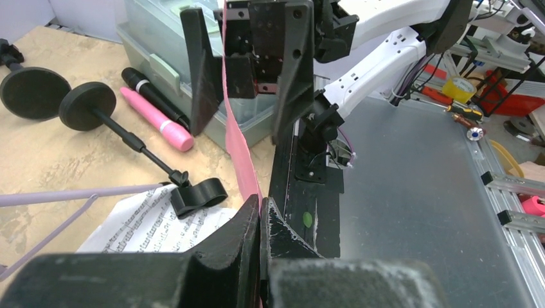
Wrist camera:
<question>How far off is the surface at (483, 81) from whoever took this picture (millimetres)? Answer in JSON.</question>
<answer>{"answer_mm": 2142}</answer>
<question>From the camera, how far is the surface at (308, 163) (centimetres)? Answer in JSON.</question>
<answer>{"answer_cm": 63.3}</answer>
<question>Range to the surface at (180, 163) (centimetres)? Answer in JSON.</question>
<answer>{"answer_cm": 57.9}</answer>
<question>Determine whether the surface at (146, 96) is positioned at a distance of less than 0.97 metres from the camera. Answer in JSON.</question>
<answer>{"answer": true}</answer>
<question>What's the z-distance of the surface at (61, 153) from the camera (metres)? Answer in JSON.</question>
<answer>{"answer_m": 0.539}</answer>
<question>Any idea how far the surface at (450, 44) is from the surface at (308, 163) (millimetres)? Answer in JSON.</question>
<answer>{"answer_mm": 356}</answer>
